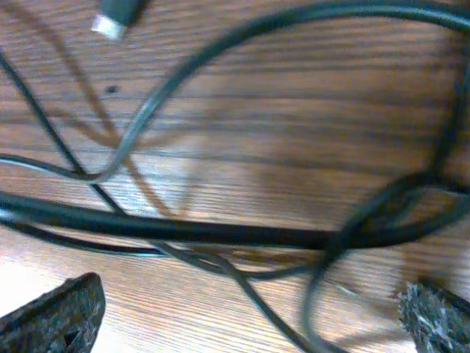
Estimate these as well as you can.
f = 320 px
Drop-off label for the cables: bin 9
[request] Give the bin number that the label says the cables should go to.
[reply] Bin 9
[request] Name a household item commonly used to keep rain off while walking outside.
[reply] An umbrella
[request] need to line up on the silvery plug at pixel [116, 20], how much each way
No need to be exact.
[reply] 47 millimetres left / 74 millimetres up.
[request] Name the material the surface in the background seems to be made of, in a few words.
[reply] Wood, or a wood-look finish
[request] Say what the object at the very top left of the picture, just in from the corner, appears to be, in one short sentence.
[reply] It appears to be a dark cable connector with a silvery tip.
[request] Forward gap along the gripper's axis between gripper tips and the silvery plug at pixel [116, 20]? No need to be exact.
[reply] 43 millimetres.
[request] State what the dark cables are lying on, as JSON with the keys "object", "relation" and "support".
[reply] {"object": "dark cables", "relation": "on", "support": "brown wood-grain surface"}
